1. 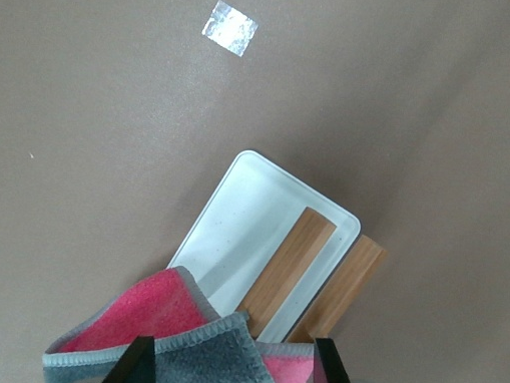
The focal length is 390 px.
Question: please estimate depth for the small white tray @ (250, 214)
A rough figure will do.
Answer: I'd estimate 28 cm.

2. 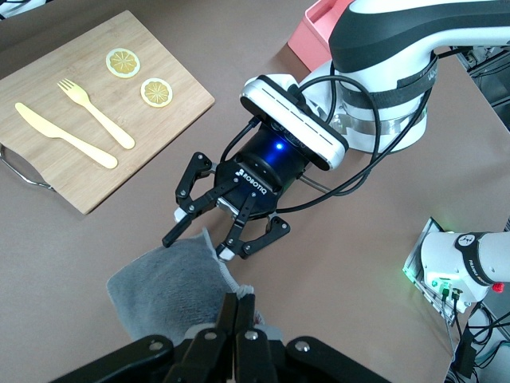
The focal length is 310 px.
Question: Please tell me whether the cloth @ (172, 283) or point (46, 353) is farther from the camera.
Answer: Point (46, 353), it's more distant.

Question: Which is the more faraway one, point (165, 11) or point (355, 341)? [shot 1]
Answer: Point (355, 341).

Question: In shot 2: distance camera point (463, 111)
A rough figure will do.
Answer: Close to 107 cm.

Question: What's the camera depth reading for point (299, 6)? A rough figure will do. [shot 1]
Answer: 26 cm.

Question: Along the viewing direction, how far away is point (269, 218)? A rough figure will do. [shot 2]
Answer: Maybe 37 cm.

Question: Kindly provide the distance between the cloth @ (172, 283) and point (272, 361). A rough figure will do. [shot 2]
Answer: About 14 cm, straight-line.

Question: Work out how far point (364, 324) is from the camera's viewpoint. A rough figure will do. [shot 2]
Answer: It's 71 cm away.

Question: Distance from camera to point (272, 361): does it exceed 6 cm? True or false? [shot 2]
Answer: true

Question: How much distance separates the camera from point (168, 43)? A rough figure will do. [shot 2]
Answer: Roughly 65 cm from the viewpoint.

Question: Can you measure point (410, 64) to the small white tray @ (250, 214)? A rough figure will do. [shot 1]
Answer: About 15 cm, straight-line.

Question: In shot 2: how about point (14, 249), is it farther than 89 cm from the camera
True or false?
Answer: false

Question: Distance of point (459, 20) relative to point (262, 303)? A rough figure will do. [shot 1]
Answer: Close to 23 cm.

